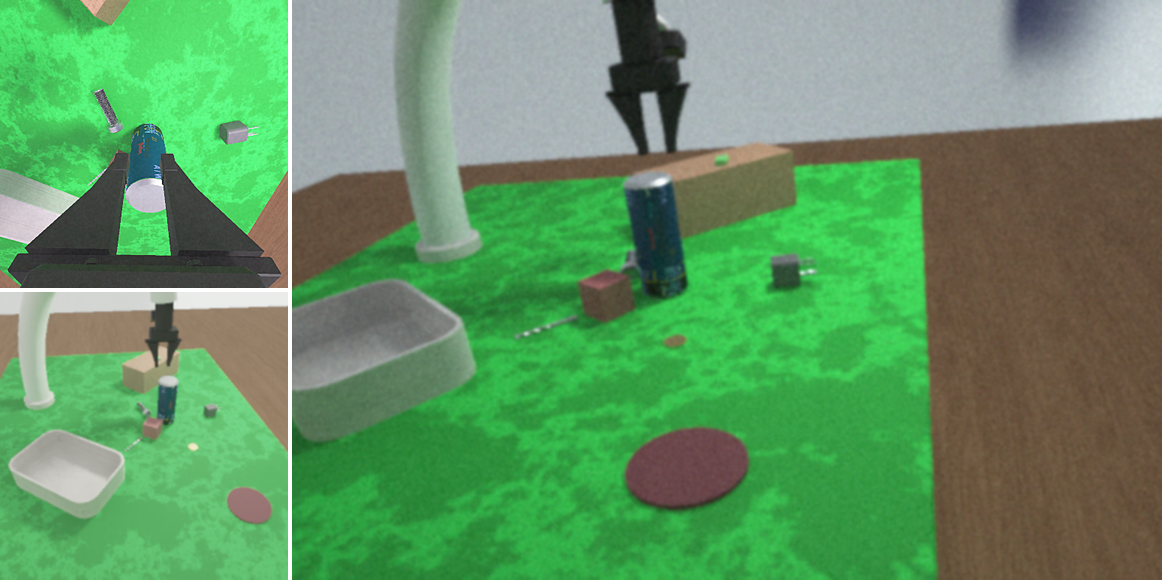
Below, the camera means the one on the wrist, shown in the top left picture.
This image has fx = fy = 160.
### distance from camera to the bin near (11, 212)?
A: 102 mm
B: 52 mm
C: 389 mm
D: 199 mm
C

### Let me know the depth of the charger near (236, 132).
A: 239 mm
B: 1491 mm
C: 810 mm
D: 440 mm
A

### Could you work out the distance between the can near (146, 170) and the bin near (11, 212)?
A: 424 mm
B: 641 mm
A

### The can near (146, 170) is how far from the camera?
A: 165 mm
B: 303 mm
A

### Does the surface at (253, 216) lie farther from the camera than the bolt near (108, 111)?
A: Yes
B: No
A

